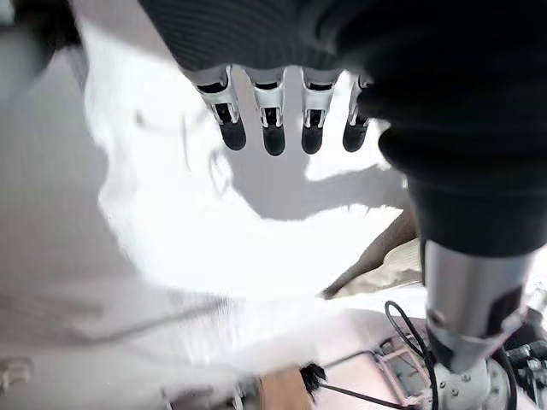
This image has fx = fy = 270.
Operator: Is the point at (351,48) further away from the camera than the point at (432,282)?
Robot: No
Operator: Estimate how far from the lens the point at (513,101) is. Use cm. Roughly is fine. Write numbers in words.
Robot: Four centimetres
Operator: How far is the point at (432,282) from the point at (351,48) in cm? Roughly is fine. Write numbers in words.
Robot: Six centimetres
